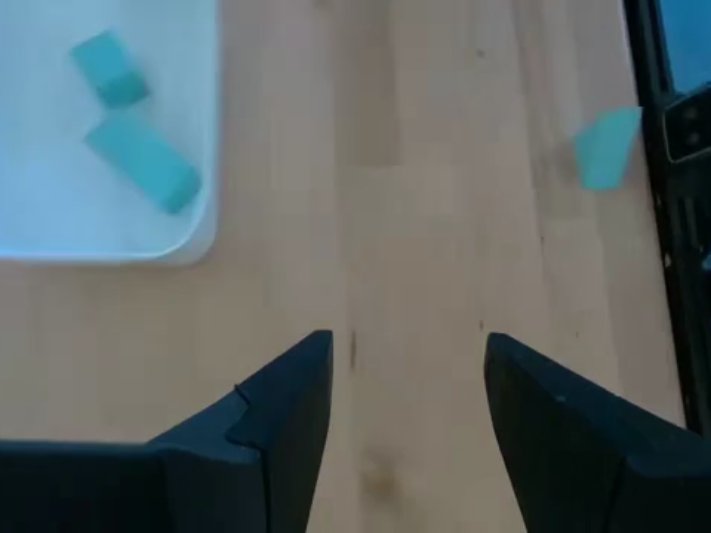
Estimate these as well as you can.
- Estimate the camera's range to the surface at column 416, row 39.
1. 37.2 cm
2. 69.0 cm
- 1
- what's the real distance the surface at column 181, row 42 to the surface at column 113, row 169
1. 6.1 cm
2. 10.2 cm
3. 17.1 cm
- 2
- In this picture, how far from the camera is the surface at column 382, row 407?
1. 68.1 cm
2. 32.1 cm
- 2
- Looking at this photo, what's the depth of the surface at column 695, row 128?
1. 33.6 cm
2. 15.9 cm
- 1
